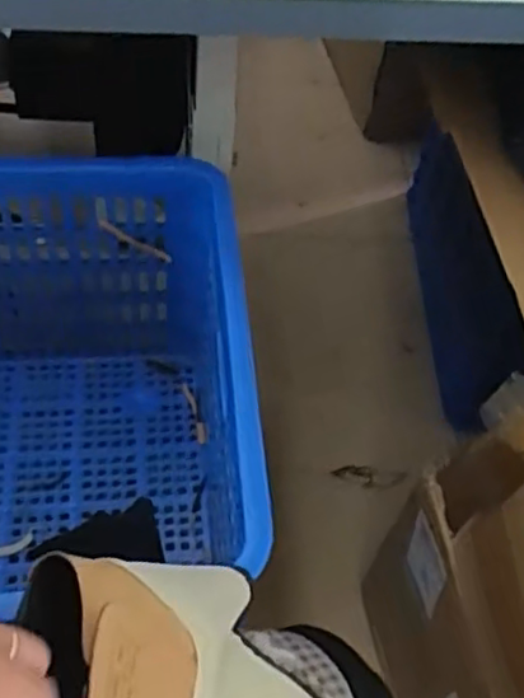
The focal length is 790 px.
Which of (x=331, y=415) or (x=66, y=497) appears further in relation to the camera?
(x=331, y=415)

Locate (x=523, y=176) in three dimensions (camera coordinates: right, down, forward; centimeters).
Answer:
(24.0, -15.9, 72.3)

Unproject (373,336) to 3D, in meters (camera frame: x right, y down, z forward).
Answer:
(0.189, -0.022, 1.349)

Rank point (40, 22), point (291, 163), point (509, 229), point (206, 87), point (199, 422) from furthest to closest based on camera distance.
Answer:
point (291, 163) → point (199, 422) → point (206, 87) → point (509, 229) → point (40, 22)

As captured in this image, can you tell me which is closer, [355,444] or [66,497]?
[66,497]

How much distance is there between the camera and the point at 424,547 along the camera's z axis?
2.739 feet

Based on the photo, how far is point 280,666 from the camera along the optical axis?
48.0 cm

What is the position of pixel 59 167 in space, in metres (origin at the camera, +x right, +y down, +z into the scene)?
(-0.181, -0.163, 0.700)

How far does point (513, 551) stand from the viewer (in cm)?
64.8

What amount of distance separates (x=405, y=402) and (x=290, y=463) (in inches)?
8.34

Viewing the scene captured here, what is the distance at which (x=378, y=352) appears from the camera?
132.8 cm

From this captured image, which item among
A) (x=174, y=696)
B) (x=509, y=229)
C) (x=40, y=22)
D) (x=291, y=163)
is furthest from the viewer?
(x=291, y=163)

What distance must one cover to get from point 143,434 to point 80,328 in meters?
0.14

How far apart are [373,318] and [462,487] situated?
663 mm

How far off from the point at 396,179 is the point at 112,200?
108.2cm

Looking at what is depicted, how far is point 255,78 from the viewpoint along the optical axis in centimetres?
151.2

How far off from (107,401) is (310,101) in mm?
918

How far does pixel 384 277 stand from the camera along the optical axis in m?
1.45

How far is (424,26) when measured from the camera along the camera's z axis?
0.62 meters

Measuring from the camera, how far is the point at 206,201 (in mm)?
720

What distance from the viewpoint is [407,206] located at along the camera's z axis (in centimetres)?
156.2

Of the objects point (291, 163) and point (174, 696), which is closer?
point (174, 696)

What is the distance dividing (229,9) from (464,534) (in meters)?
0.51
